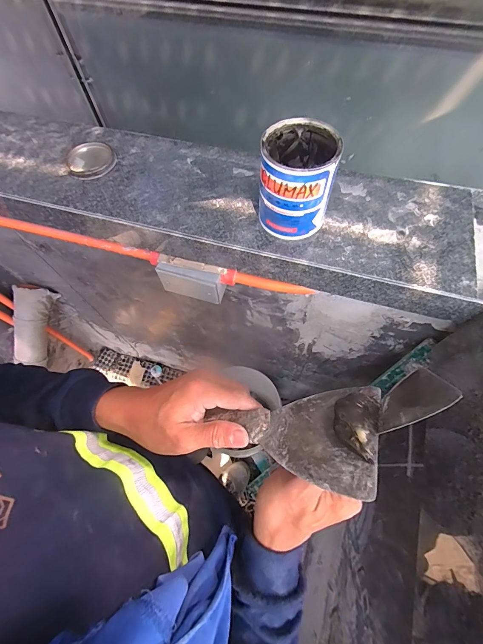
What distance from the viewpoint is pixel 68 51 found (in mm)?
704

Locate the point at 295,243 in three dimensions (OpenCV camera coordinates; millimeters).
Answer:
(82, -120, 460)

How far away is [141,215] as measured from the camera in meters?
0.497

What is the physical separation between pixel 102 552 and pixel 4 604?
0.215 feet

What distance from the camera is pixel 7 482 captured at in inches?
7.95

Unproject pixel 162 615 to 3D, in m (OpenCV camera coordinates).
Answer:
(-0.041, 0.153, 0.158)

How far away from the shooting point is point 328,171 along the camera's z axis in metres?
0.363

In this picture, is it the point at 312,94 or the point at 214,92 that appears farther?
the point at 214,92

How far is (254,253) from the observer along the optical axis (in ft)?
1.510

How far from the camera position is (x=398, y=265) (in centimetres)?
43.4

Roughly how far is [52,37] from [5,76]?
246 millimetres

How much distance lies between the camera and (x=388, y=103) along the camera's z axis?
587mm

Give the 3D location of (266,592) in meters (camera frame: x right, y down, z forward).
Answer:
(0.021, 0.221, 0.247)

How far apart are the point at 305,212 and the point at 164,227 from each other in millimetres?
221

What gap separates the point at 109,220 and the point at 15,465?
1.303 feet

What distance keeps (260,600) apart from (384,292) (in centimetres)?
39.2

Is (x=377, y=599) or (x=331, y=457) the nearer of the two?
(x=331, y=457)

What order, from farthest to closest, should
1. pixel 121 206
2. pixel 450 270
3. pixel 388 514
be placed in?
1. pixel 388 514
2. pixel 121 206
3. pixel 450 270

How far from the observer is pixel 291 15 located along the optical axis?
1.682ft

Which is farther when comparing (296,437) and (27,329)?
(27,329)

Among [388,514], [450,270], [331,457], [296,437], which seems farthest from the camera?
[388,514]

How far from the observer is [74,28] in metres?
0.656

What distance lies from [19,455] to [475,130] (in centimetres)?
84.8
